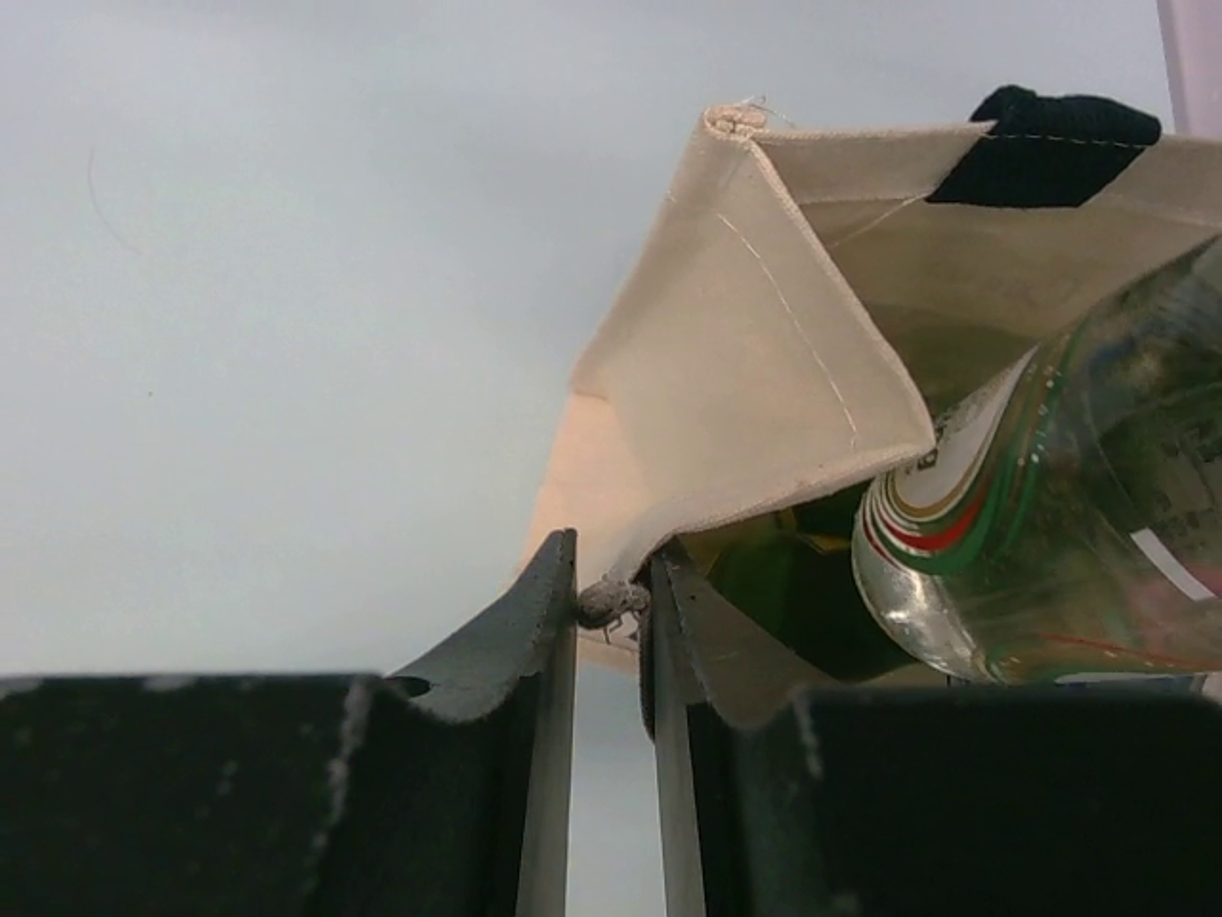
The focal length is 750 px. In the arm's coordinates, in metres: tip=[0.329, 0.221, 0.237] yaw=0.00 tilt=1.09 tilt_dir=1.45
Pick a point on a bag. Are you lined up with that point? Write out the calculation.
Bag: pixel (829, 285)
Spot straight below the gripper: (514, 581)
Gap right in the picture ≈ 0.037 m
Gap up in the picture ≈ 0.048 m
Picture right, in the arm's axes = (cos(yaw), sin(yaw)) = (cos(0.00), sin(0.00)) = (1.000, 0.000)
Picture up, in the arm's axes = (-sin(yaw), cos(yaw)) = (0.000, 1.000)
Move = gap right × picture right + gap up × picture up = 0.037 × (1.000, 0.000) + 0.048 × (0.000, 1.000) = (0.037, 0.048) m
New position = tip + move = (0.329, 0.221) + (0.037, 0.048) = (0.366, 0.269) m
Distance to move = √(0.037² + 0.048²) = 0.061 m
Lined up (within 0.02 m)? 0.061 ≥ 0.02, so no
